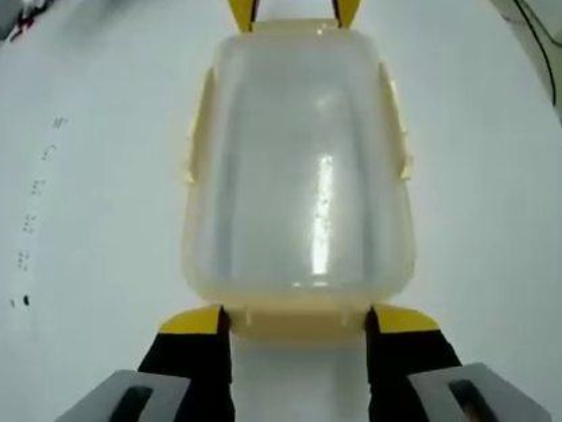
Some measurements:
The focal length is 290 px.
[INFO] the spot at pixel (147, 201) distance to camera: 21.8 centimetres
[INFO] camera range to the spot at pixel (417, 50): 24.3 centimetres
[INFO] distance from camera to the spot at pixel (107, 232): 21.3 centimetres
[INFO] foreground pick, the spot at pixel (324, 337) vs the spot at pixel (438, 92): the spot at pixel (324, 337)
